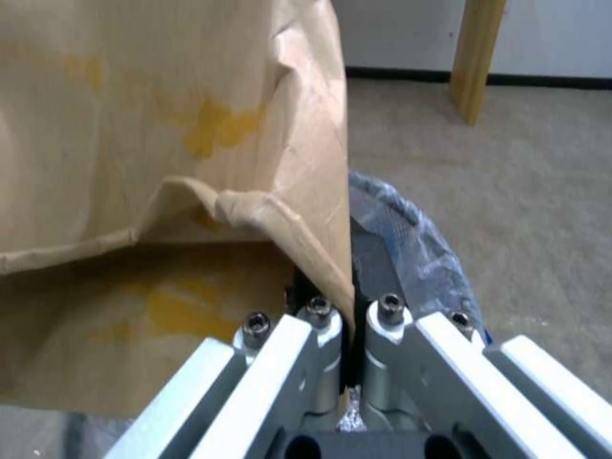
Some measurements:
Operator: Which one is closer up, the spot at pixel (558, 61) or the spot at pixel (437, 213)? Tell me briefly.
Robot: Should be the spot at pixel (437, 213).
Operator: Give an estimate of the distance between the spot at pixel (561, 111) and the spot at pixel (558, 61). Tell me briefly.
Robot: Somewhere around 0.27 m.
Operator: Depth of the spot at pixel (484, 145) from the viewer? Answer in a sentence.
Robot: I'd estimate 1.28 m.
